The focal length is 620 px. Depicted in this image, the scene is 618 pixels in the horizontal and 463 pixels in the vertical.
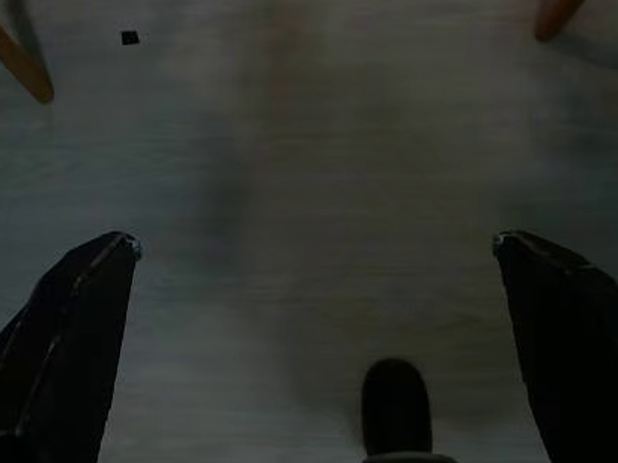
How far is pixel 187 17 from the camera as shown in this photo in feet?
2.426

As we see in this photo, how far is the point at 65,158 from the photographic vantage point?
2.499 ft

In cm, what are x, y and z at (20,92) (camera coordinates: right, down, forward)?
(-37.8, -18.1, 76.9)

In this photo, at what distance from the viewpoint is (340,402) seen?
27.71 inches

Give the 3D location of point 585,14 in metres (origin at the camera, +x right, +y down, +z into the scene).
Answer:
(0.306, -0.241, 0.679)

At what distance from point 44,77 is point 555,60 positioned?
605 millimetres

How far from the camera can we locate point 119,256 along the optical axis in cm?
9.9

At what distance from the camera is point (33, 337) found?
0.249 ft

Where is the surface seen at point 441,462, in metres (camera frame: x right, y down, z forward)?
(0.077, 0.135, 0.373)

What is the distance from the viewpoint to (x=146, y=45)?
746 mm

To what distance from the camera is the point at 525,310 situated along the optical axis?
0.103 metres

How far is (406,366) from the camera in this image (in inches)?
27.32

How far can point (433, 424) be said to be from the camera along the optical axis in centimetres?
69.2
